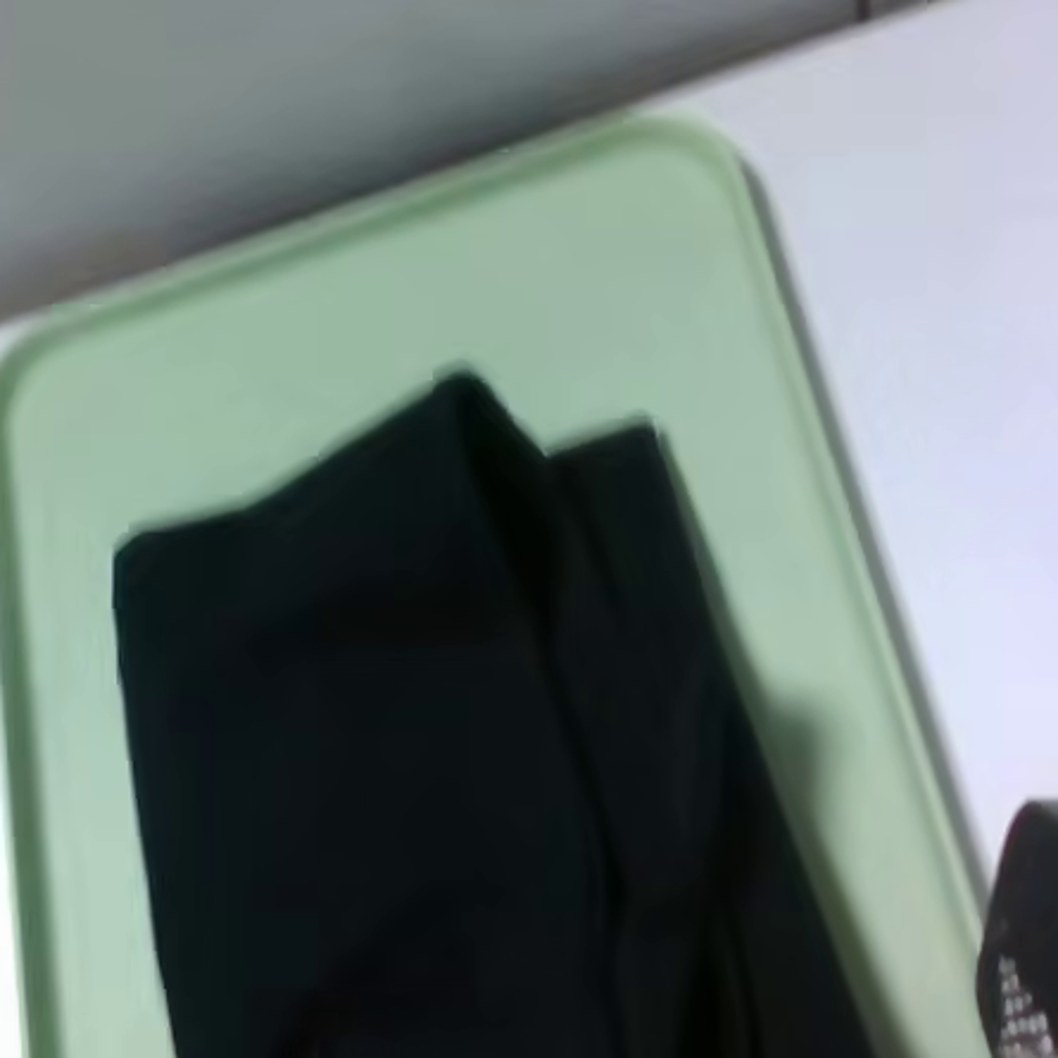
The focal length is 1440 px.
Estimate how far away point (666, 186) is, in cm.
45.4
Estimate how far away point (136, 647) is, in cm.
44.0
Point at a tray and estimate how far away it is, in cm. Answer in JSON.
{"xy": [590, 267], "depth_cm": 45.5}
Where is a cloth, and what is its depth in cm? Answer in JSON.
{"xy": [479, 890], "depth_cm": 36.0}
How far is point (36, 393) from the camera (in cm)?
52.4
